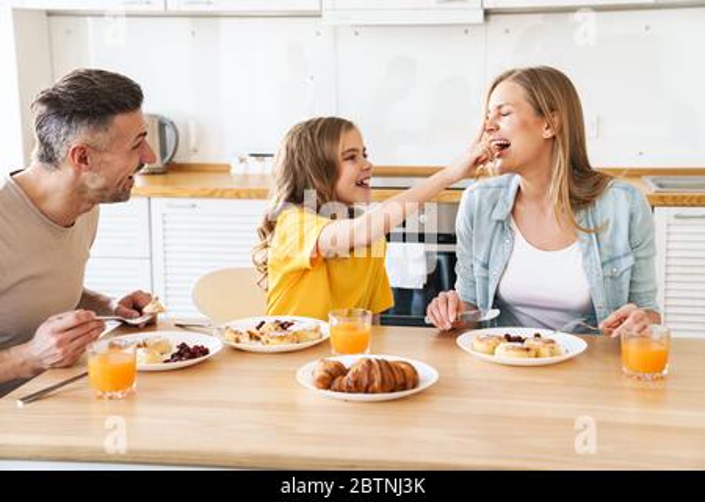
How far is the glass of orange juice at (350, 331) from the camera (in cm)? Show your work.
Edge pixels: (351, 308), (351, 354)
Physical size ≈ 8.6 cm
Size in pixels = 354 - 308 = 46 px
Focal length ≈ 870 px
Distance = focal length * physical size / size in pixels = 870 * 8.6 / 46 = 162.7 cm
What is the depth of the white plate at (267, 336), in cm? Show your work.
Edge pixels: (219, 334), (328, 334)
Physical size ≈ 22.8 cm
Size in pixels = 328 - 219 = 109 px
Distance = focal length * physical size / size in pixels = 870 * 22.8 / 109 = 182.0 cm
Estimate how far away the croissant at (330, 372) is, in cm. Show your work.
Edge pixels: (313, 373), (347, 373)
Physical size ≈ 5.6 cm
Size in pixels = 347 - 313 = 34 px
Distance = focal length * physical size / size in pixels = 870 * 5.6 / 34 = 143.3 cm
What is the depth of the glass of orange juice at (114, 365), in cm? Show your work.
Edge pixels: (113, 339), (113, 398)
Physical size ≈ 9.6 cm
Size in pixels = 398 - 339 = 59 px
Distance = focal length * physical size / size in pixels = 870 * 9.6 / 59 = 141.6 cm
